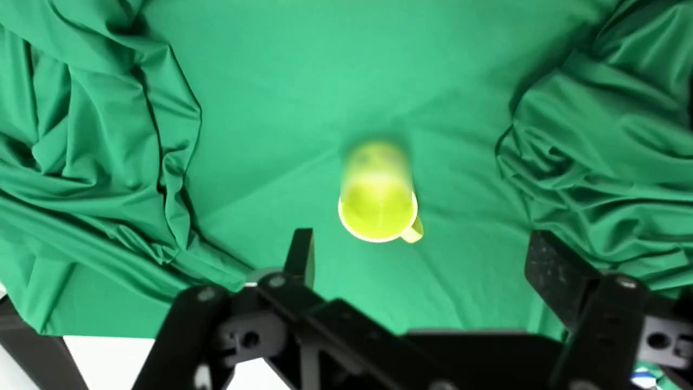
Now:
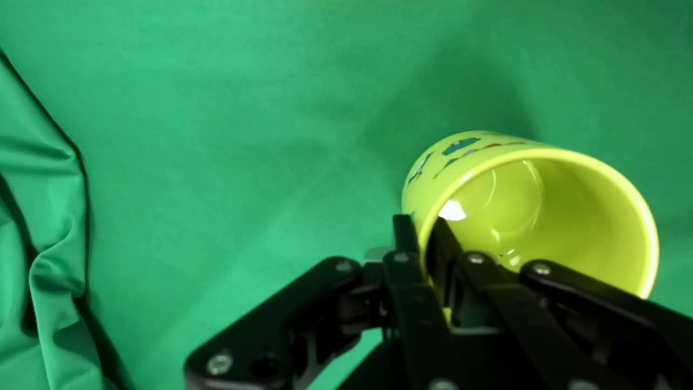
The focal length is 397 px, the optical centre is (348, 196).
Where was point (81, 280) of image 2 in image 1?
[184, 169]
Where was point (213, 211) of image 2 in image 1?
[265, 155]
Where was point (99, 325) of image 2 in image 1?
[187, 192]
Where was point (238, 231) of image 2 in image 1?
[275, 167]
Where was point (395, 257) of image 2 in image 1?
on the gripper
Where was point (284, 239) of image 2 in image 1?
[296, 177]
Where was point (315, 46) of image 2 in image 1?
[337, 98]
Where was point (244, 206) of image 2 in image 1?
[281, 157]
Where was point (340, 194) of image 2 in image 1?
[329, 164]
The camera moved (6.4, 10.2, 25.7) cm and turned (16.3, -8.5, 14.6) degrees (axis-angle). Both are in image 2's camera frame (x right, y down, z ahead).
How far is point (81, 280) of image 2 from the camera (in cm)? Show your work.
In image 1: (184, 169)
Lens distortion: small
Without the rotation = (184, 169) rotated by (-16.3, 8.5, -14.6) degrees = (258, 316)
Shift in x = 258 - 81 = 177 px
Pixels from centre = 258 - 348 = -90 px
Depth = (focal length * move right - pixels from centre * move ahead) / shift = (397 * 6.4 - (-90) * 25.7) / 177 = (2540.8 - (-2313)) / 177 = 4853.8 / 177 = 27.4 cm
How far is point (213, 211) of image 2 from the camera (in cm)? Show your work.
In image 1: (265, 155)
Lens distortion: small
Without the rotation = (265, 155) rotated by (-16.3, 8.5, -14.6) degrees = (331, 282)
Shift in x = 331 - 213 = 118 px
Pixels from centre = 331 - 348 = -17 px
Depth = (focal length * move right - pixels from centre * move ahead) / shift = (397 * 6.4 - (-17) * 25.7) / 118 = (2540.8 - (-436.9)) / 118 = 2977.7 / 118 = 25.2 cm
